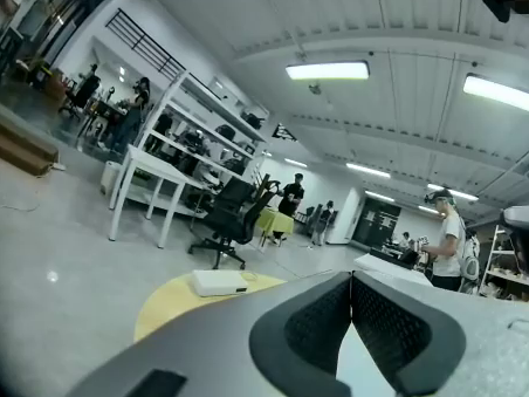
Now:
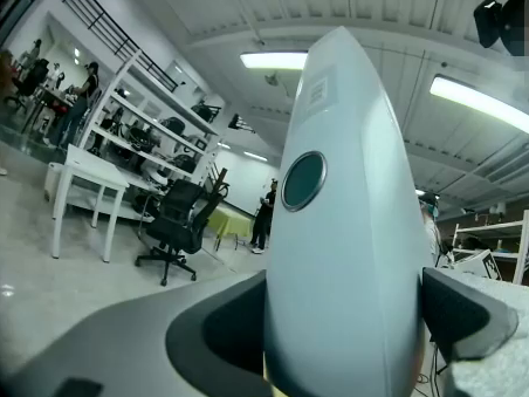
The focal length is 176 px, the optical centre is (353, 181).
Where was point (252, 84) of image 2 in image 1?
[296, 94]
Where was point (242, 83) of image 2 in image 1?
[286, 94]
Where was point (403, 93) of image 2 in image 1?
[437, 94]
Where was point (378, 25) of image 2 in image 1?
[410, 32]
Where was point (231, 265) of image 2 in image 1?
[277, 259]
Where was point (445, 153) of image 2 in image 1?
[483, 152]
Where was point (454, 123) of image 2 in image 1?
[489, 120]
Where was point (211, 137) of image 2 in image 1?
[258, 143]
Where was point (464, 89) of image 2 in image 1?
[495, 86]
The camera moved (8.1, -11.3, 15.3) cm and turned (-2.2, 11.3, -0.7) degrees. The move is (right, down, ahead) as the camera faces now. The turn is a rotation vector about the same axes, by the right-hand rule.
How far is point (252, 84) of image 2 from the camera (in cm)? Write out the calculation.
Match in image 1: (296, 94)
Lens distortion: too large to triangulate
Depth by eye ≈ 280.9 cm
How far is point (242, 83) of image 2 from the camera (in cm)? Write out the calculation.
Match in image 1: (286, 94)
Lens distortion: too large to triangulate
Depth by eye ≈ 282.7 cm
